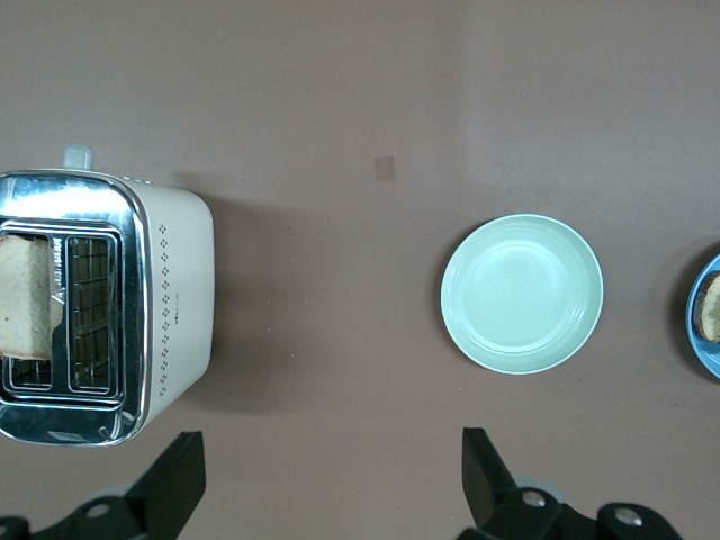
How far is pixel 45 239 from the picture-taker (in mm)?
379

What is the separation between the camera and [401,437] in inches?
22.70

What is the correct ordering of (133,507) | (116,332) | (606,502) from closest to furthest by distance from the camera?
(133,507), (116,332), (606,502)

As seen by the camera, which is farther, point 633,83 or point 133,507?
point 633,83

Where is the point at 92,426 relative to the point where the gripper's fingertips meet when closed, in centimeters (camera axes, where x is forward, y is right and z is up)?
(22.6, -23.4, -7.5)

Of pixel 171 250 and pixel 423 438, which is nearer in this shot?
pixel 171 250

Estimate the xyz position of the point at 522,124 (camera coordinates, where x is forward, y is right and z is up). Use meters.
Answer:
(0.531, 0.195, 0.184)

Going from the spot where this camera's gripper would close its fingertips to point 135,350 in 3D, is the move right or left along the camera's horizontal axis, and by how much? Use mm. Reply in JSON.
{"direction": "left", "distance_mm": 191}

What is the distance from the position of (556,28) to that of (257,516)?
0.735 meters

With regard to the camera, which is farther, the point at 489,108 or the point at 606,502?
the point at 606,502

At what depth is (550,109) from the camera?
528 mm

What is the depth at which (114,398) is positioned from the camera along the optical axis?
0.388m

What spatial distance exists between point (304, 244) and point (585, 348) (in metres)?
0.385

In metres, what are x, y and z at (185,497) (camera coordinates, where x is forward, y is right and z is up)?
(0.133, -0.055, -0.069)

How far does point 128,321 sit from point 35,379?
0.349ft

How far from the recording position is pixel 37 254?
0.375 metres

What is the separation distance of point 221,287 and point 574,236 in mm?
443

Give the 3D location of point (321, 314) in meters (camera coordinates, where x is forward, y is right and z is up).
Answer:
(0.560, -0.054, -0.051)

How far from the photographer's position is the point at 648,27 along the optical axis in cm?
51.7

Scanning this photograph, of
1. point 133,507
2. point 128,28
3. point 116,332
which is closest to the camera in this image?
point 133,507

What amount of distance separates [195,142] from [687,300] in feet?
2.105

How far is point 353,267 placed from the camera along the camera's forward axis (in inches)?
21.75

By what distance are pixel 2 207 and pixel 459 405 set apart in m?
0.529

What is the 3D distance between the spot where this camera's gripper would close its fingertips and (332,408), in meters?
0.426

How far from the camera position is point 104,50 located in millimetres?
526

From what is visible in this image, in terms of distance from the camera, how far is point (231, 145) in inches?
21.14

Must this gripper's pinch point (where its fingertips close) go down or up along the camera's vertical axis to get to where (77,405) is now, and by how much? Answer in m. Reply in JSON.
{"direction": "down", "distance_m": 0.055}
